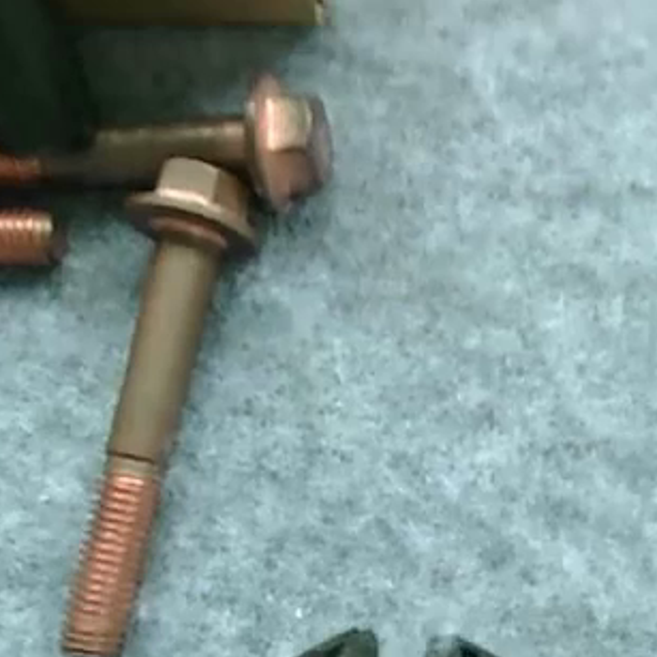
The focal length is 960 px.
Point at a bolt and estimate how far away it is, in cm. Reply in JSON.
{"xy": [195, 215], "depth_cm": 14.1}
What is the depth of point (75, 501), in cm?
14.9
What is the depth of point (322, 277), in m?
0.15
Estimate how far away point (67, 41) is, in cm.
14.1
